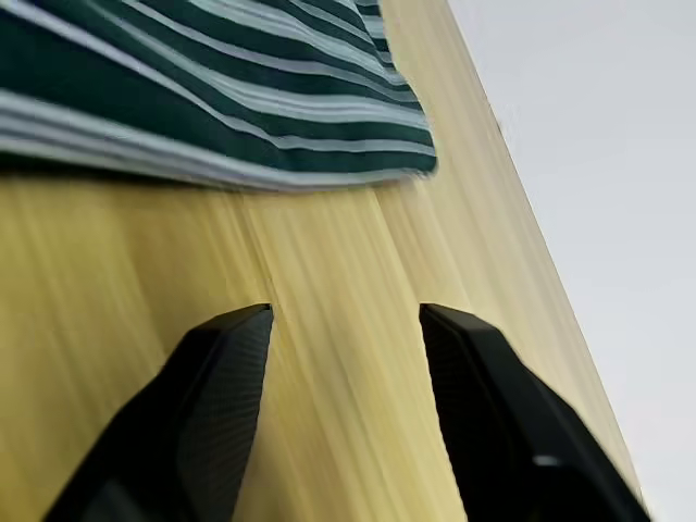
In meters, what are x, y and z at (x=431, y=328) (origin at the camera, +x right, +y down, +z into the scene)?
(0.025, 0.014, 0.099)

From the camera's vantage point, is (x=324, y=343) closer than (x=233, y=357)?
No

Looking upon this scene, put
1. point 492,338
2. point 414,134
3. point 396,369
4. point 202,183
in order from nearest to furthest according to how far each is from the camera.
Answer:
1. point 492,338
2. point 202,183
3. point 396,369
4. point 414,134

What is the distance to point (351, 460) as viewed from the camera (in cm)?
13.2

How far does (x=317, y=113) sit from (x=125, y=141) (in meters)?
0.096

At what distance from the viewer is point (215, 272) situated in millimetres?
115

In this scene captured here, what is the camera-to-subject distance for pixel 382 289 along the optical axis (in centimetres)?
18.0

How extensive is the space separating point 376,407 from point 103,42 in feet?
0.521

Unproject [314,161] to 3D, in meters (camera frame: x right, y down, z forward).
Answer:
(-0.016, -0.058, 0.160)

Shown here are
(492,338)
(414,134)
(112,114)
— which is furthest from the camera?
(414,134)

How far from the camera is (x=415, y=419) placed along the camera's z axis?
16.6cm

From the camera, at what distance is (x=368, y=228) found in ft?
0.612

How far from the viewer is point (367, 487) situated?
13.4 centimetres

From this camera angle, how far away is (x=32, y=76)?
0.076 meters

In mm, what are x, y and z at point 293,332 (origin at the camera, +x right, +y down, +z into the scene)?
(-22, 20, 129)

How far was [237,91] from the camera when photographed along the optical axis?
13.4 cm

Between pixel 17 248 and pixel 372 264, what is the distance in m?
0.137

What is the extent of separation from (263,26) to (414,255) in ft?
0.476

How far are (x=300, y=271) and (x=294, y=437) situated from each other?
0.064 m

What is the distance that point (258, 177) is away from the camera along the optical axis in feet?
0.431

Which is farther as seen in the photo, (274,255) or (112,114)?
(274,255)

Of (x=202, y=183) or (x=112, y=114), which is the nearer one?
(x=112, y=114)
